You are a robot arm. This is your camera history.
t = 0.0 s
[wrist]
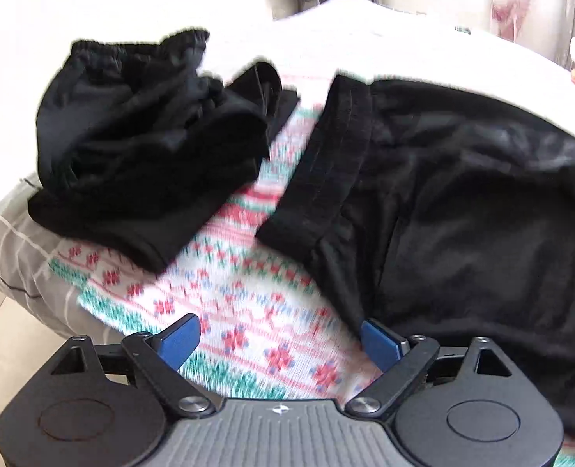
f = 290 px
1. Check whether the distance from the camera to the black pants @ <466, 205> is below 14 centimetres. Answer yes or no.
no
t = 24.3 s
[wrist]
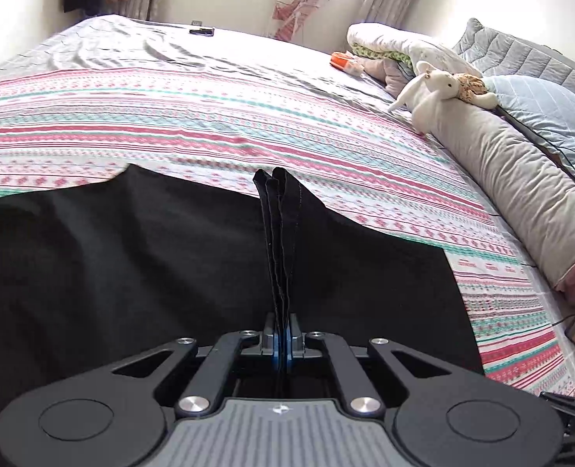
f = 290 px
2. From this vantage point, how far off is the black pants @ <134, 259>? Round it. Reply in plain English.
The camera is 19 centimetres from the black pants @ <134, 259>.
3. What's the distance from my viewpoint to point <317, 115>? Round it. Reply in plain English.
About 52 centimetres from the camera.
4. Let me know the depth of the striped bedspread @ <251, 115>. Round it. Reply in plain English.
Its depth is about 43 centimetres.
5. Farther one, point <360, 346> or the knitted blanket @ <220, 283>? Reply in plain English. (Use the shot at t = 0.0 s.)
The farther one is the knitted blanket @ <220, 283>.
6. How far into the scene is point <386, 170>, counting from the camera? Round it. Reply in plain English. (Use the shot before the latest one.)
Roughly 23 centimetres.
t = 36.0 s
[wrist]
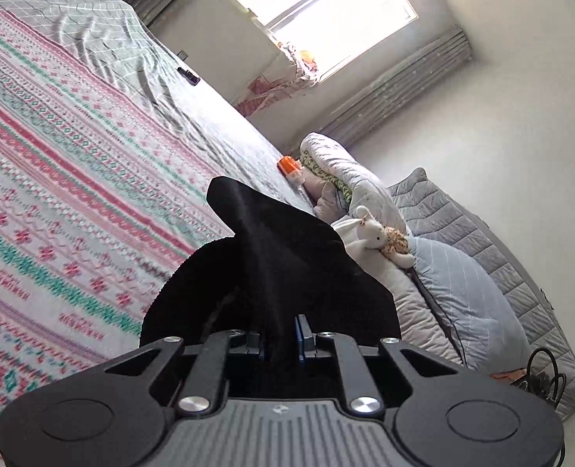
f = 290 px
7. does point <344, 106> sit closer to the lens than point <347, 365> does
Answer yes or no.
no
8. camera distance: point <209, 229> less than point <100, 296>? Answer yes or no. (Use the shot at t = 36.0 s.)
no
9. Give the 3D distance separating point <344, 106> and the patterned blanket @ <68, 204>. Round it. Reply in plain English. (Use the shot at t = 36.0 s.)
Roughly 239 centimetres.
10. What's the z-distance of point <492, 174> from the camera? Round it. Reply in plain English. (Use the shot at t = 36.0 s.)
I'd estimate 144 centimetres.
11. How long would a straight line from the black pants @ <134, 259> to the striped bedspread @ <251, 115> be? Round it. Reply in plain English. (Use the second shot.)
The distance is about 32 centimetres.
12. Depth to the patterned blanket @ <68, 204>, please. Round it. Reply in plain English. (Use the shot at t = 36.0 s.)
It's 23 centimetres away.
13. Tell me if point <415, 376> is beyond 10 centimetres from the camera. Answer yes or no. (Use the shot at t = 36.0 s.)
no
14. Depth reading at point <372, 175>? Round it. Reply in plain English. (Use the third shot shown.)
Close to 123 centimetres.
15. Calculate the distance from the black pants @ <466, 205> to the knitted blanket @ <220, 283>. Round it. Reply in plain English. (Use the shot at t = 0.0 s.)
I get 20 centimetres.
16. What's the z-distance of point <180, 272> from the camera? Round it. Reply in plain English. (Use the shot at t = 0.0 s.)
Approximately 20 centimetres.
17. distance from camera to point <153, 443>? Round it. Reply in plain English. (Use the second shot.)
Close to 4 centimetres.
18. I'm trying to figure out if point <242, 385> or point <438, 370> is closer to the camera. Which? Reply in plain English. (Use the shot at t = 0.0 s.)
Pretty sure it's point <438, 370>.
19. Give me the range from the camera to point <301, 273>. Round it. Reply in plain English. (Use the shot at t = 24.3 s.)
It's 20 centimetres away.
